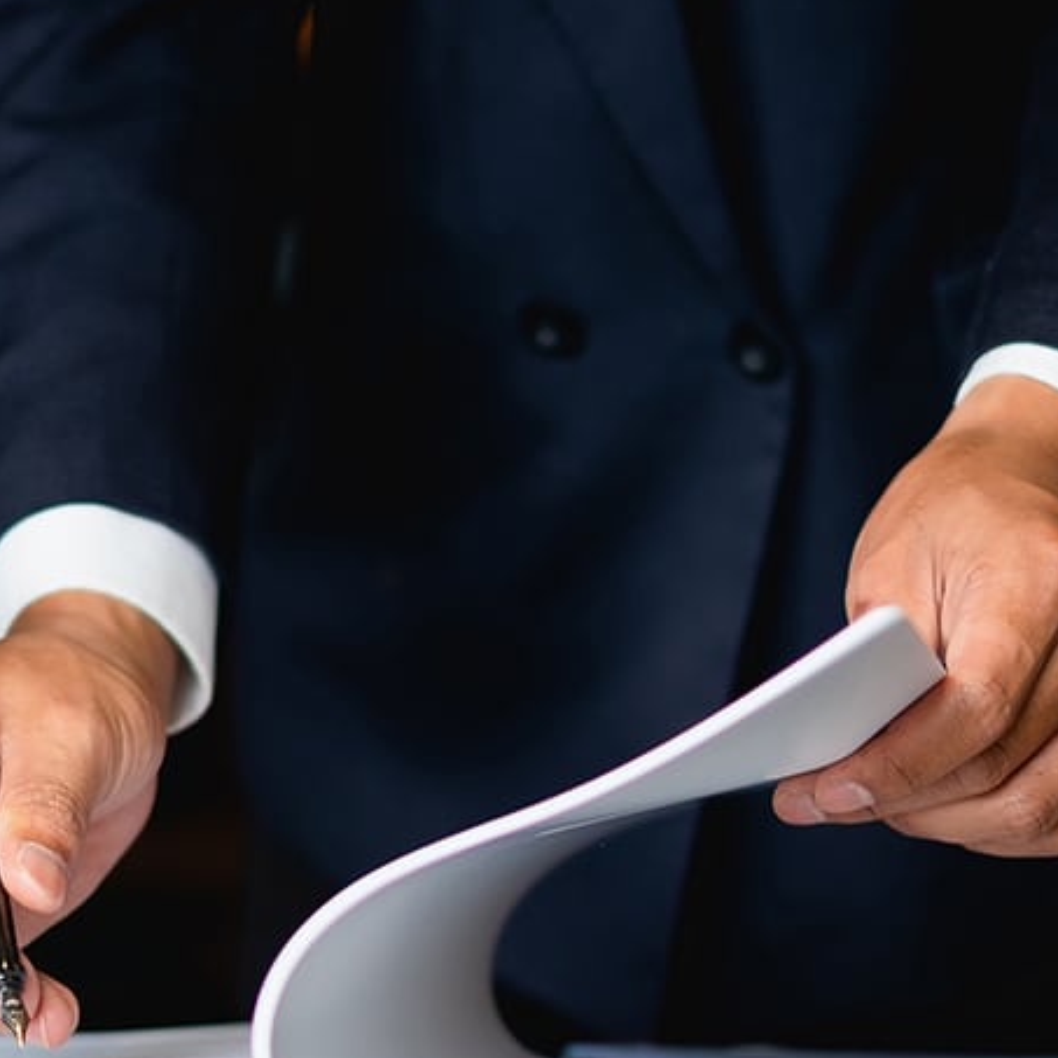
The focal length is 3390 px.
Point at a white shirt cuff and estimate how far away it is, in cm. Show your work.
Position in the image: (113, 573)
Edges: (3, 536), (216, 629)
Apparent size = √((216 − 3)² + (629 − 536)²) = 232 px
Physical size ≈ 6.7 cm
Depth = focal length × physical size / apparent size = 3390 × 6.7 / 232 = 97.9 cm
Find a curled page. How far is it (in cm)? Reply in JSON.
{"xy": [449, 902], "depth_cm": 78.9}
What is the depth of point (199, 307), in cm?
103.0
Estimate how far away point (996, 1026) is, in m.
1.104
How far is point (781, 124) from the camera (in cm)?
103.1
